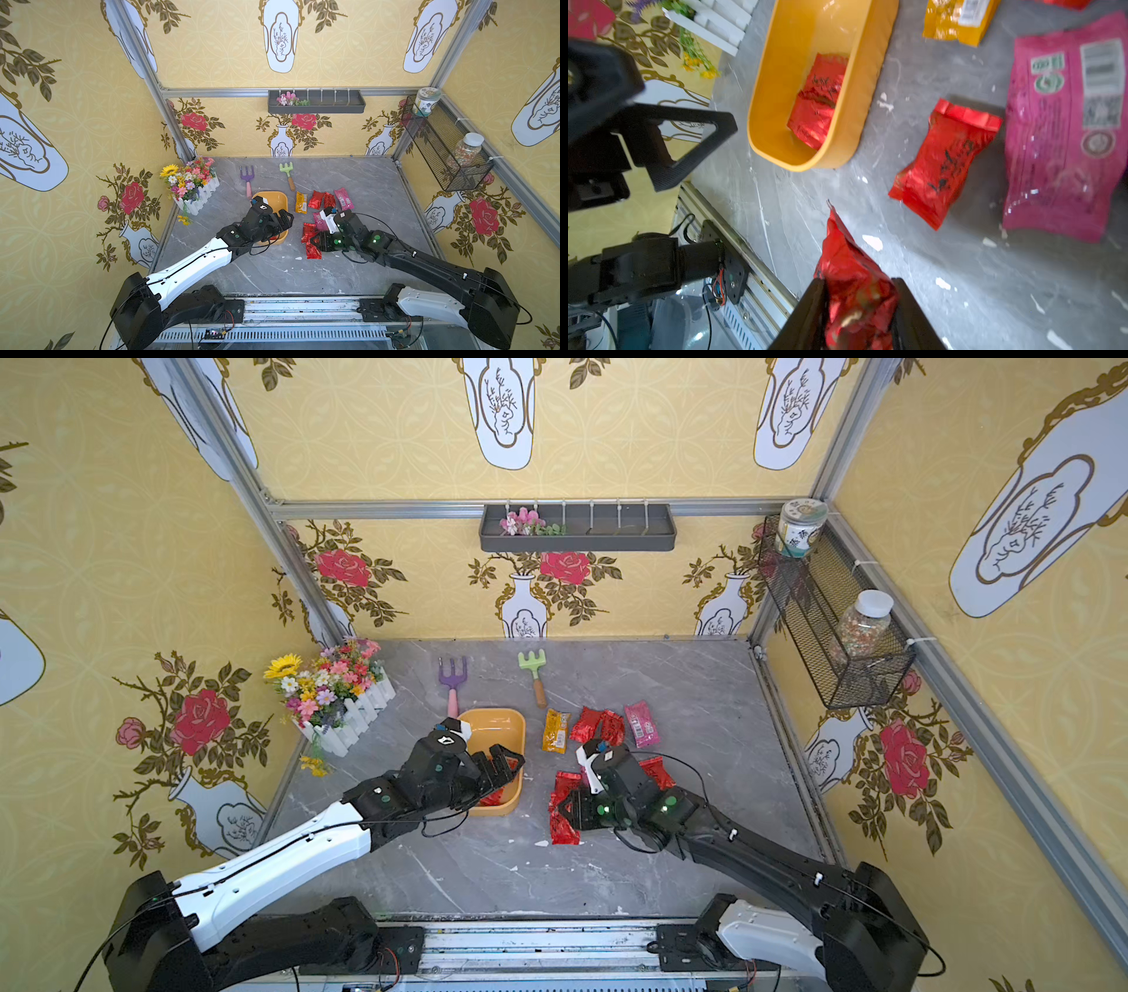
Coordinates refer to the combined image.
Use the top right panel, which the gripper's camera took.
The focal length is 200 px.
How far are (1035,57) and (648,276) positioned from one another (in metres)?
0.497

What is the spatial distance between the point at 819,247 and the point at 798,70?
9.87 inches

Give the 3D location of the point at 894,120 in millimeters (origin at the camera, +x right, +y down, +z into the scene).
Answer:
(47, -60, 226)

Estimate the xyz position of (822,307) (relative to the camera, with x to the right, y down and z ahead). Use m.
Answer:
(-0.013, 0.049, 0.079)

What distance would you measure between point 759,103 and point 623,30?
0.428m

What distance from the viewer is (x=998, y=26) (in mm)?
178

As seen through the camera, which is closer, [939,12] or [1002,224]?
[1002,224]

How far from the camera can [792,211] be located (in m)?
0.304

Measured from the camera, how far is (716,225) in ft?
1.408

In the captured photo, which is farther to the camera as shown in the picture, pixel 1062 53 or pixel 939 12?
pixel 939 12

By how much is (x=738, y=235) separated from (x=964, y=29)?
45.5 centimetres

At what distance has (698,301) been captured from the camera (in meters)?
0.429

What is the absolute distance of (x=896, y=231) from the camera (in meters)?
0.211

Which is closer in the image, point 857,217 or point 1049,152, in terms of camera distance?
point 1049,152

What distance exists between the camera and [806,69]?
311 millimetres

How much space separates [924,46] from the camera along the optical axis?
21.5 cm

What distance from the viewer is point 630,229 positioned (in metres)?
0.526
